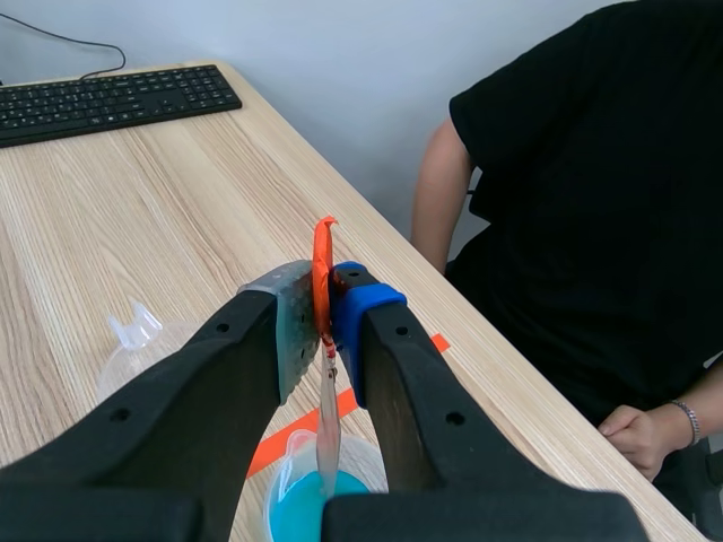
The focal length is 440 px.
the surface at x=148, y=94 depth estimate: 66 cm
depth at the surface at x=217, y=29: 75 cm
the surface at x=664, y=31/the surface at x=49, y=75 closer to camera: The surface at x=664, y=31
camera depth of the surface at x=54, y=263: 46 cm
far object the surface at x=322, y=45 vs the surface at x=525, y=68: The surface at x=322, y=45
